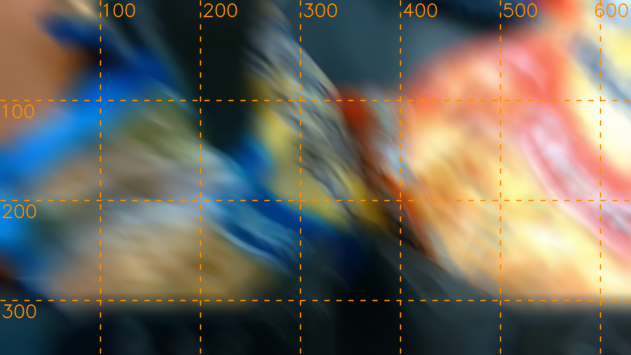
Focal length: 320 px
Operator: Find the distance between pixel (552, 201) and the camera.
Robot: 9.0 centimeters
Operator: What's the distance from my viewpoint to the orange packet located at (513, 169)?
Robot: 9.6 centimeters
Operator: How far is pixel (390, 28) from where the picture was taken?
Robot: 16.9 centimeters
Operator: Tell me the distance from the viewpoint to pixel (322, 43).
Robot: 17.6 centimeters
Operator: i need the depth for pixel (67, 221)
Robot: 8.0 centimeters
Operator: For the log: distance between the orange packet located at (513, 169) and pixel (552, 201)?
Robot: 1.4 centimeters
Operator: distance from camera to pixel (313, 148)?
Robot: 9.6 centimeters
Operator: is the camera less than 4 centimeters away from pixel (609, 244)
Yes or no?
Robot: no
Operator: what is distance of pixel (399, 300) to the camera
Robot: 6.9 centimeters
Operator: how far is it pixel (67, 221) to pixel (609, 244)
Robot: 14.1 centimeters
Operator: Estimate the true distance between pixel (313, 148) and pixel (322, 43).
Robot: 10.4 centimeters
